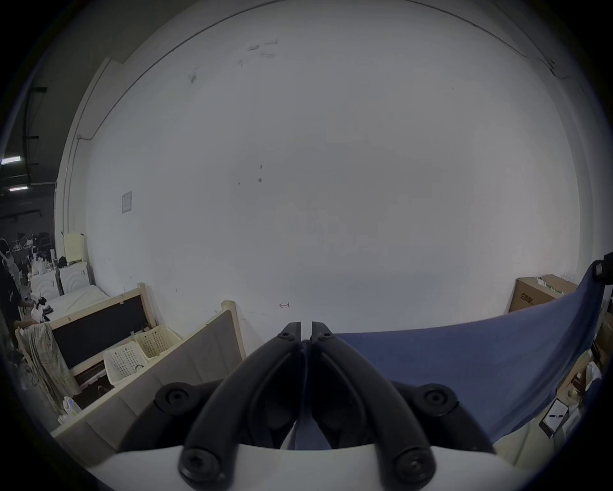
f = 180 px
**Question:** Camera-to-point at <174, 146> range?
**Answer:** 78.3 cm

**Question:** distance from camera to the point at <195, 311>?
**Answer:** 89.7 cm

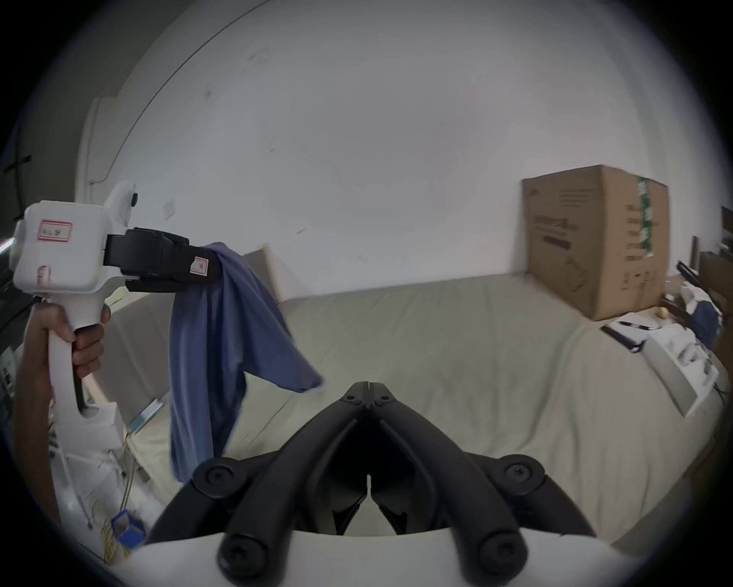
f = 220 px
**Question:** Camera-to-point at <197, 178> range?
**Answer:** 119.7 cm

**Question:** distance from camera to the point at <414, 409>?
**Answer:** 39.6 cm

